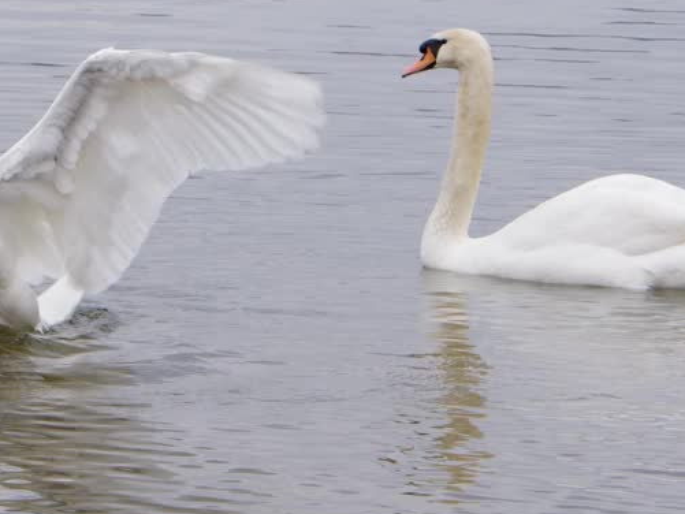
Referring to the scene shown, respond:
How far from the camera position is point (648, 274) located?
44.0 ft

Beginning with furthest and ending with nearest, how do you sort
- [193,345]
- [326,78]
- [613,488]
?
[326,78], [193,345], [613,488]

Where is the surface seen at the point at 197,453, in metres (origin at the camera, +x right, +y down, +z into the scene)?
(-0.57, 0.77, 9.72)

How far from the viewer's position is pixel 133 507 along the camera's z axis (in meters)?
8.99

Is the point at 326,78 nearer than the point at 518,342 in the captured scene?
No

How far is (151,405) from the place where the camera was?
34.2 feet

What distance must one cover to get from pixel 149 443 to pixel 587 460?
5.65 ft

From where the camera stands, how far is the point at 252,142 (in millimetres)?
10713

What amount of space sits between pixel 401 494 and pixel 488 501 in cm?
32

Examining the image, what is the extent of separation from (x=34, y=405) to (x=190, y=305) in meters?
2.16

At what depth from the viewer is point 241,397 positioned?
419 inches

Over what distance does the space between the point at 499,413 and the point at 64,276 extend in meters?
2.31

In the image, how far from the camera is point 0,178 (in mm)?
11028

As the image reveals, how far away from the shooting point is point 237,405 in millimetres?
10502

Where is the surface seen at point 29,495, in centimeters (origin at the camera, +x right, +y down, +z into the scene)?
(-114, 87, 903)

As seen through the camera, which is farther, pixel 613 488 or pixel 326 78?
pixel 326 78

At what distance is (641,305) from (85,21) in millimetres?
12356

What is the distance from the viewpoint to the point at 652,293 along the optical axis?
13.5 meters

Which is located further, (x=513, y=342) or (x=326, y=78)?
(x=326, y=78)

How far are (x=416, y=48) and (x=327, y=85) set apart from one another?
2.98m

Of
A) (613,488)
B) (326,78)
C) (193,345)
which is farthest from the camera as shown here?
(326,78)

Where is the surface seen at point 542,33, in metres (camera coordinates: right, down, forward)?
(2.00, -2.25, 25.19)

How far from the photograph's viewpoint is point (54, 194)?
11.2m
